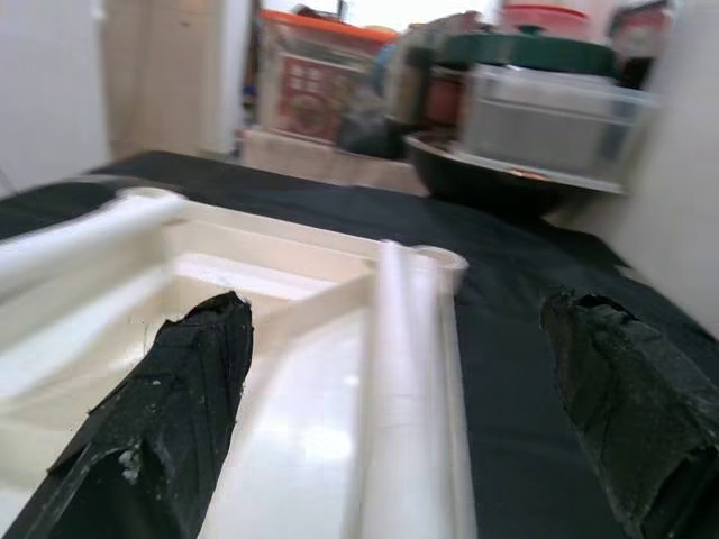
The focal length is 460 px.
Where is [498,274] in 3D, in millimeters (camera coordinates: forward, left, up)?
(539, -163, -11)

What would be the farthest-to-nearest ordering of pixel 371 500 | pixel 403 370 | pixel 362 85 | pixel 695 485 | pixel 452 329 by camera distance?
1. pixel 362 85
2. pixel 452 329
3. pixel 403 370
4. pixel 371 500
5. pixel 695 485

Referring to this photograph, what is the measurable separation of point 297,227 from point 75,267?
21.2cm

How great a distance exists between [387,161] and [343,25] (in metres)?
0.331

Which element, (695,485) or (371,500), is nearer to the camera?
(695,485)

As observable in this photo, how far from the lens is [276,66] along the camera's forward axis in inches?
44.81

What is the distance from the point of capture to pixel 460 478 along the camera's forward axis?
247 millimetres

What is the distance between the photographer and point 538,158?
0.747m

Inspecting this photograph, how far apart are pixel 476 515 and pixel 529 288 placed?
1.100 ft

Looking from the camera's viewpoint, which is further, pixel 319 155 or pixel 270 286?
pixel 319 155

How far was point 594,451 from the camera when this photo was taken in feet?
0.272

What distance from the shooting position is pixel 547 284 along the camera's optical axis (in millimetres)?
537

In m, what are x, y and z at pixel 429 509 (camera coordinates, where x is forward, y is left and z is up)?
(0.165, -0.025, -0.089)

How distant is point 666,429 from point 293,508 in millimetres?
182

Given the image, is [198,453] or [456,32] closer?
[198,453]

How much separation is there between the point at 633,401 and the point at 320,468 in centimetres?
19.0

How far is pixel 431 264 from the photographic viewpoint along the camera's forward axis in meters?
0.427

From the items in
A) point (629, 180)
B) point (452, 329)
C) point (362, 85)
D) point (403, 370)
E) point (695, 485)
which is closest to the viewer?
point (695, 485)

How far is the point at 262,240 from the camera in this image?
1.483 feet

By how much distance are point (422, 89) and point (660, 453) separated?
3.941 ft

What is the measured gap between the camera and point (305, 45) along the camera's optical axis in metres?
1.102

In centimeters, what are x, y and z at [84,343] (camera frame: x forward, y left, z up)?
(30.0, 18.3, -5.2)

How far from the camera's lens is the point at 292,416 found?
26.5cm
